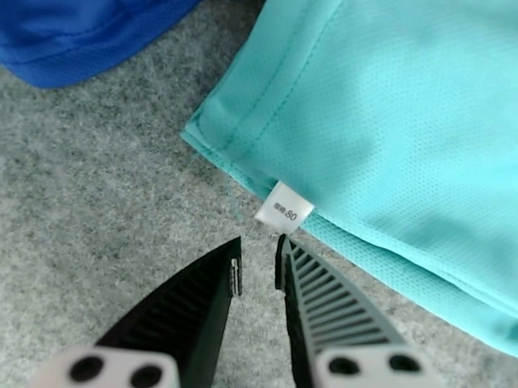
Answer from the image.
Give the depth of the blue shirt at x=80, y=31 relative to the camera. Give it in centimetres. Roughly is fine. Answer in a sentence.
The distance from the camera to the blue shirt at x=80, y=31 is 12 centimetres.
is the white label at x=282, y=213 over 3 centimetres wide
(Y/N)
N
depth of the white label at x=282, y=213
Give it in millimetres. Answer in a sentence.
The distance from the camera to the white label at x=282, y=213 is 130 millimetres.
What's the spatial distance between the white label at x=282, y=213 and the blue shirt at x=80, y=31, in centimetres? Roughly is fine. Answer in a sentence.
The segment joining the white label at x=282, y=213 and the blue shirt at x=80, y=31 has a length of 9 centimetres.
